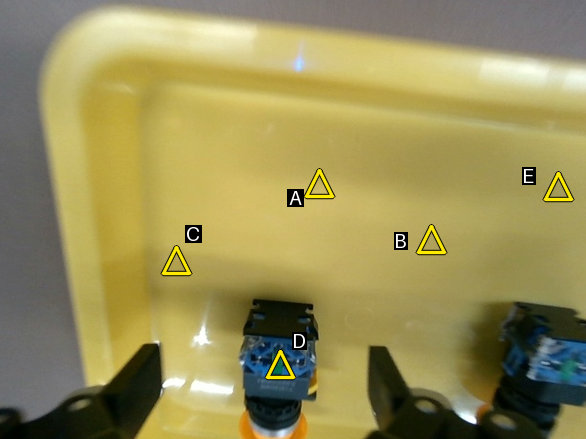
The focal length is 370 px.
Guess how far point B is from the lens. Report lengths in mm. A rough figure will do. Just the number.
182
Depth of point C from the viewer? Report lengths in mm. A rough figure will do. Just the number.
193
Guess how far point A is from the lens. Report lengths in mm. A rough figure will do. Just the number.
174
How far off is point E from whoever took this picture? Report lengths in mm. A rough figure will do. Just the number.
169
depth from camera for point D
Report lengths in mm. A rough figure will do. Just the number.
176
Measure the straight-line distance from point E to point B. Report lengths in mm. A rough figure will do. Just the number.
61
